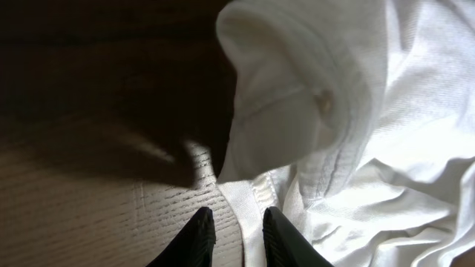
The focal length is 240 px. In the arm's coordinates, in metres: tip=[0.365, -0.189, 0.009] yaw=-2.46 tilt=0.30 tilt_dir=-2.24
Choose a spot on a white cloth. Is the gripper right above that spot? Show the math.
White cloth: pixel (352, 140)
Going straight down, the gripper lands at: (228, 198)
Error right in the image: about 0.055 m
Error up in the image: about 0.025 m
Image right, in the arm's axes = (cos(yaw), sin(yaw)) = (cos(-2.46), sin(-2.46)) = (-0.777, -0.630)
Image up, in the arm's axes = (-sin(yaw), cos(yaw)) = (0.630, -0.777)
Move = error right * image right + error up * image up = 0.055 * (-0.777, -0.630) + 0.025 * (0.630, -0.777) = (-0.027, -0.054) m
Goal = tip + move = (0.365, -0.189) + (-0.027, -0.054) = (0.338, -0.243) m
Length of the move = sqrt((-0.027)^2 + (-0.054)^2) = 0.060 m
Lined up (within 0.02 m)? 0.060 >= 0.02, so no
